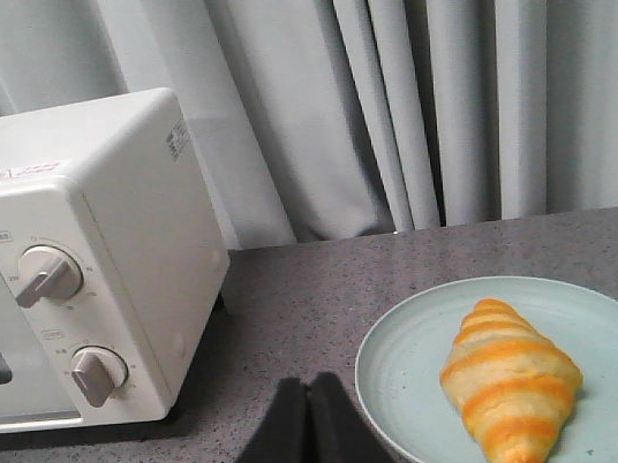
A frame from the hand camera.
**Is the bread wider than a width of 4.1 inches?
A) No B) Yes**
A) No

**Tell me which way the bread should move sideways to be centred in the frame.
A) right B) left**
B) left

